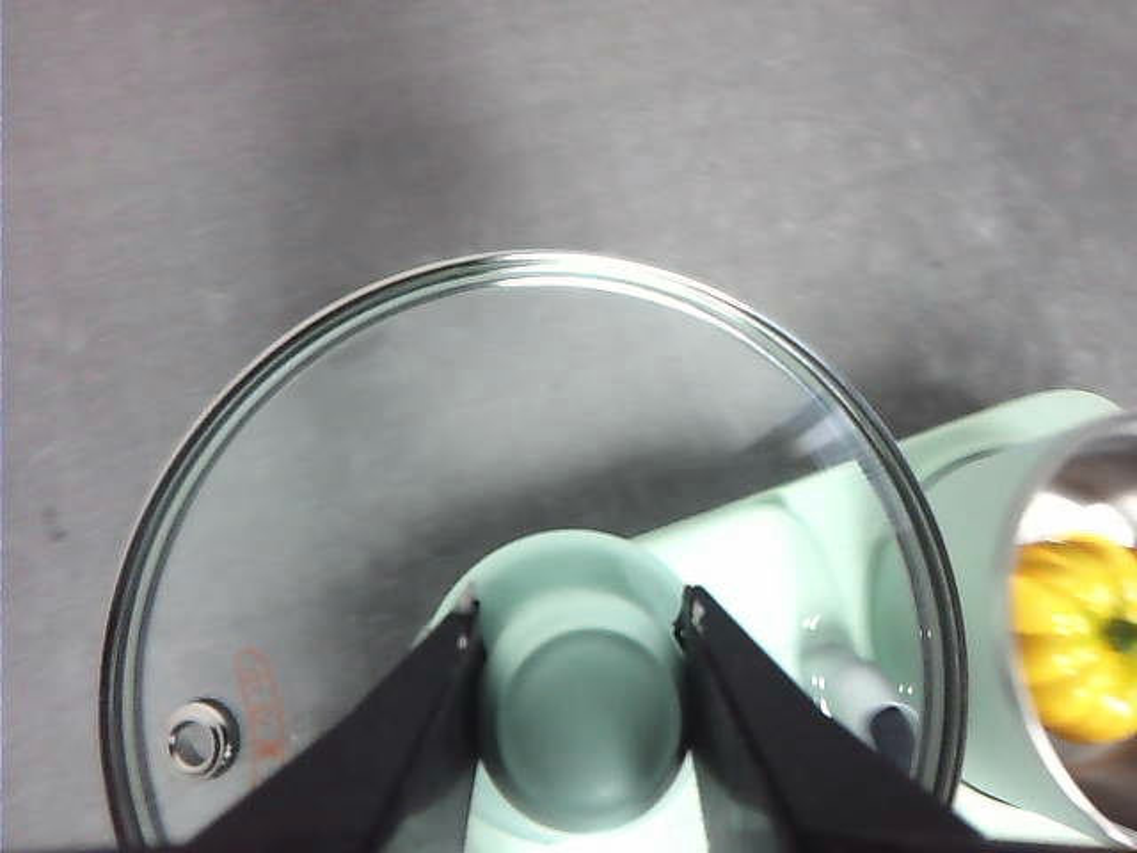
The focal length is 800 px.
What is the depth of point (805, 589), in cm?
30.8
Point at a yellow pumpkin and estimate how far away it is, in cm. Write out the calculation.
Location: (1072, 585)
Endpoints: (1073, 535), (1073, 740)
Span in pixels = 740 - 535 = 205 px
Actual span ~ 7.6 cm
Distance from the camera = focal length * actual span / span in pixels = 800 * 7.6 / 205 = 29.7 cm
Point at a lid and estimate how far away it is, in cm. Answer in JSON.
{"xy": [487, 400], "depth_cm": 39.8}
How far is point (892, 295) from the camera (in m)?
0.441
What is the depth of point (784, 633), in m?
0.303
